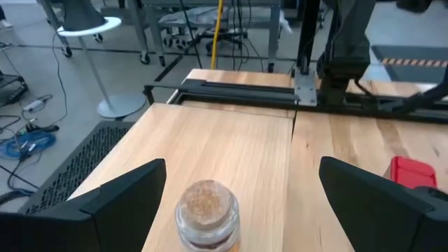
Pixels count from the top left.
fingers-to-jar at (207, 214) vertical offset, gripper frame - down: 33 mm
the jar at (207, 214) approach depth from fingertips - 5 mm
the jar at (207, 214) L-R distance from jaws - left: 21 mm
